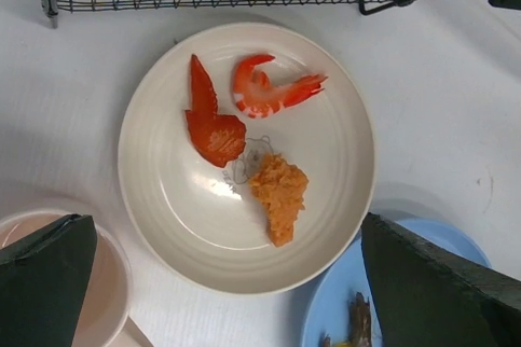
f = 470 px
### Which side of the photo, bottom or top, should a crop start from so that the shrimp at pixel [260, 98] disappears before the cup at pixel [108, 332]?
top

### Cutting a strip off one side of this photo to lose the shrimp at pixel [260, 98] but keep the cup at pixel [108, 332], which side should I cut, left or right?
right

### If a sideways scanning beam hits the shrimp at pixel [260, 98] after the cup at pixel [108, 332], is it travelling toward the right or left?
right

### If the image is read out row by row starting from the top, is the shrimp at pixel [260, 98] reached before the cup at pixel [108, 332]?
yes

